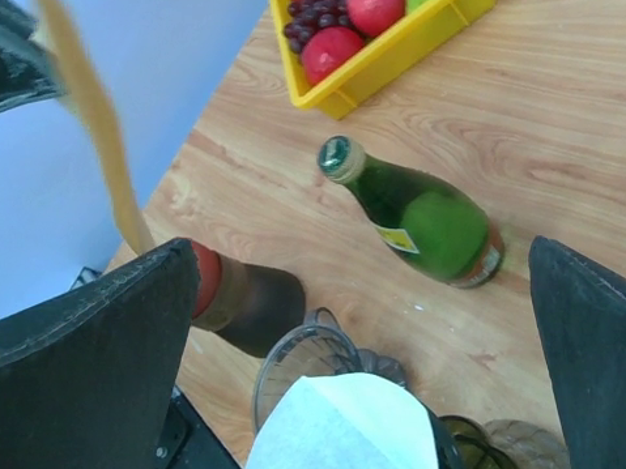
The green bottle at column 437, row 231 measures 0.056 m across.
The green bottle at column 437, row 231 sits 0.385 m from the camera.
